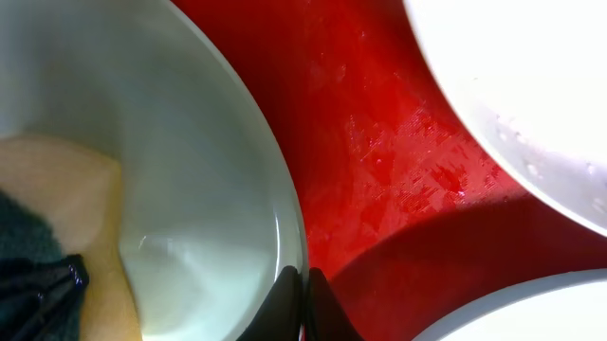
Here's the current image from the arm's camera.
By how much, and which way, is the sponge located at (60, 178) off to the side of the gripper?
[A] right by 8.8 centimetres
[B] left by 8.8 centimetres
[B] left by 8.8 centimetres
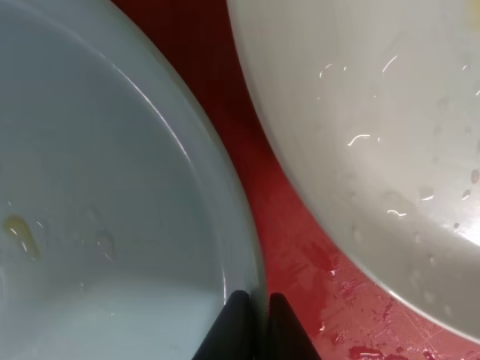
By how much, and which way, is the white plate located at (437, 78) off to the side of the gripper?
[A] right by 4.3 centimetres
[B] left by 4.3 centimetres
[A] right by 4.3 centimetres
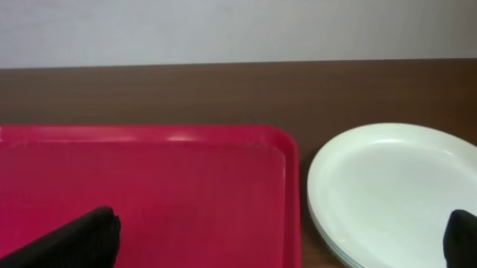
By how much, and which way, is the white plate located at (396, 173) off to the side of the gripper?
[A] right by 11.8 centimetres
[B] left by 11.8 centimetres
[A] right by 11.8 centimetres
